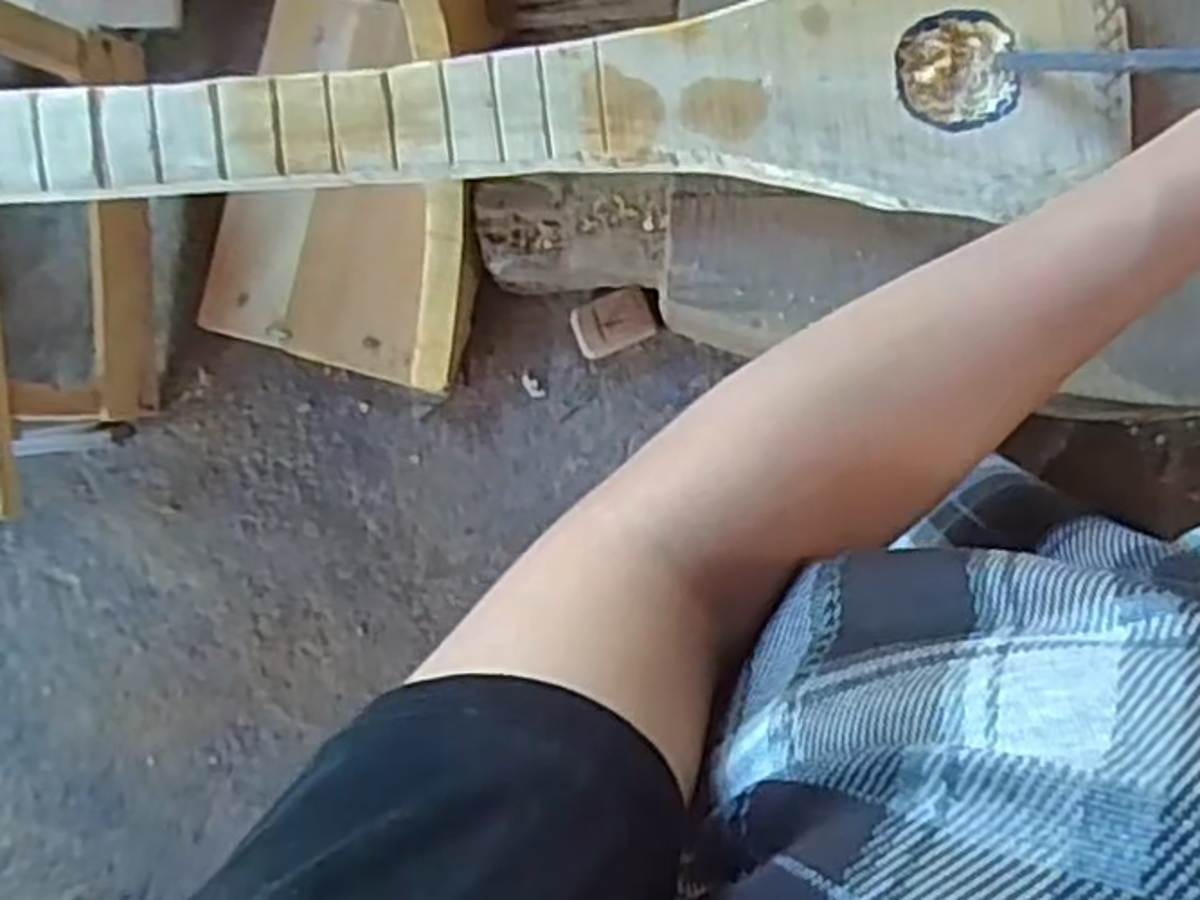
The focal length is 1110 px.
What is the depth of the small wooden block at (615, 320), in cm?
62.6
